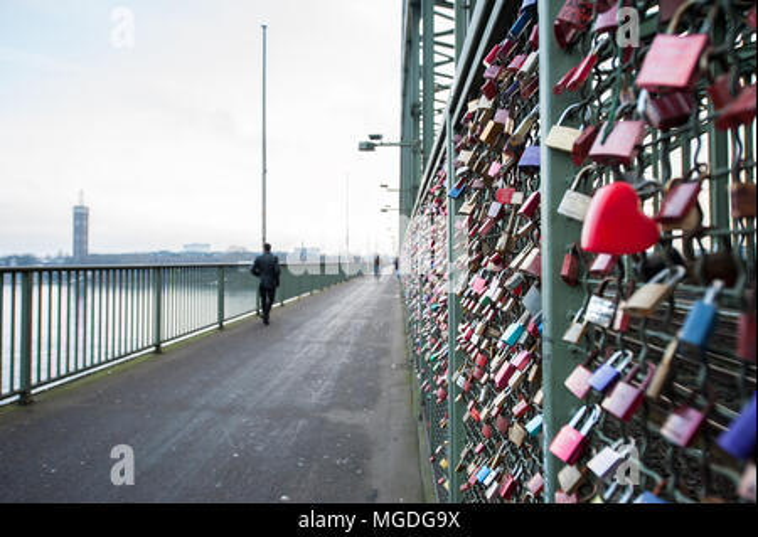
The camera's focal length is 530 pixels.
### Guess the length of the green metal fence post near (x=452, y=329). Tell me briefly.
Roughly 5.9 feet.

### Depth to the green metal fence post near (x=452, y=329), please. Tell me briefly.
Somewhere near 8.1 feet.

